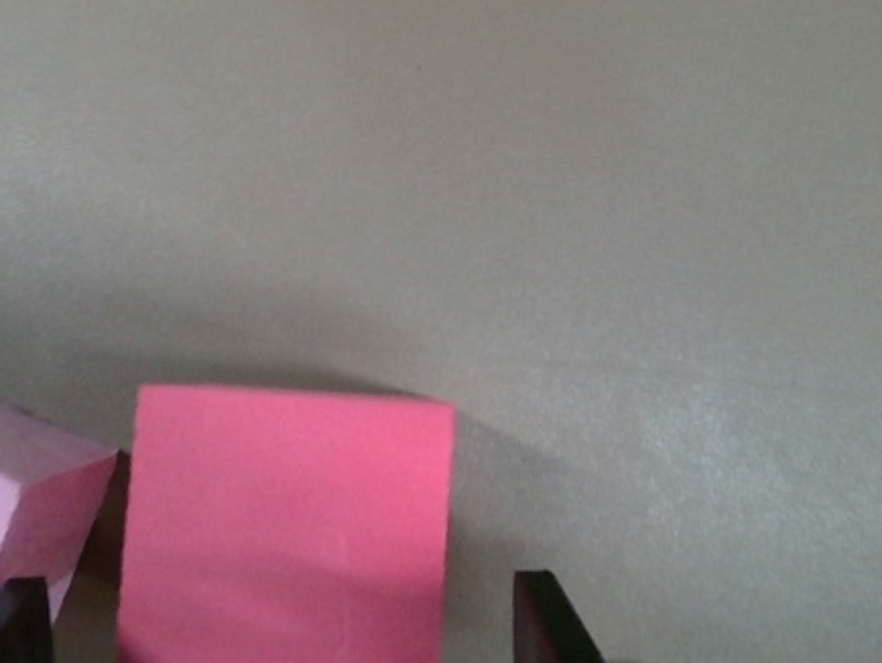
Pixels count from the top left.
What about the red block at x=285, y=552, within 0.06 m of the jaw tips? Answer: Yep.
